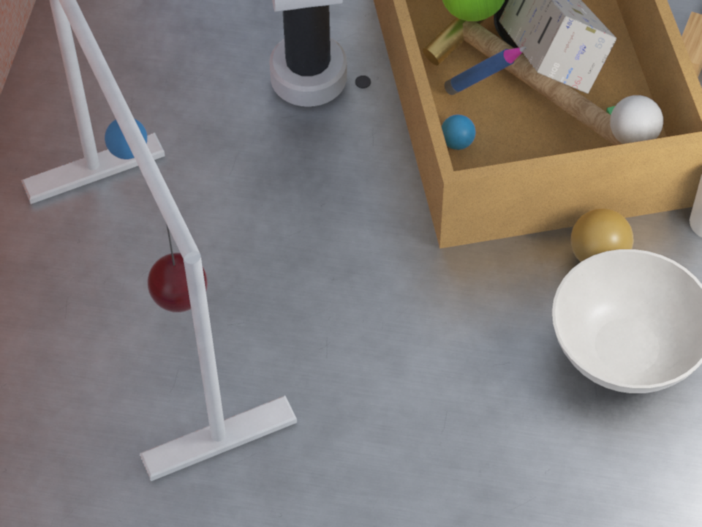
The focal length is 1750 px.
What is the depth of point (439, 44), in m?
2.032
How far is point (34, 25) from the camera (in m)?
2.096
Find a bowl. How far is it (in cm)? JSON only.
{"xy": [630, 320], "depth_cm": 185.5}
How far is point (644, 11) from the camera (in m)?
1.998
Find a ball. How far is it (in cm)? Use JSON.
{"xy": [600, 233], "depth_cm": 184.5}
